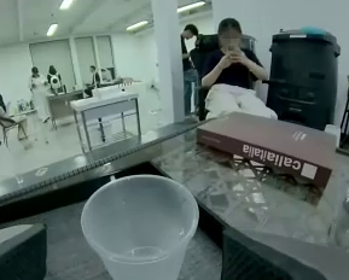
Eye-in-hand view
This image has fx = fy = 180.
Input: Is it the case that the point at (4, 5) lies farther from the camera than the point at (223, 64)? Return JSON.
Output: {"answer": true}
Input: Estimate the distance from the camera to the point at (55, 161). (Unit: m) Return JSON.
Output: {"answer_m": 2.11}
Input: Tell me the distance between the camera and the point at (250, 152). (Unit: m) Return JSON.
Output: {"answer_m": 0.31}
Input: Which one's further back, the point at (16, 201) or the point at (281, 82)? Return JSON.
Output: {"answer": "point at (281, 82)"}
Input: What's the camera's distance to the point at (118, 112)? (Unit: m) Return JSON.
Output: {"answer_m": 1.91}
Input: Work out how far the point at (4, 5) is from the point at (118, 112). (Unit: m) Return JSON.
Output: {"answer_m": 3.31}
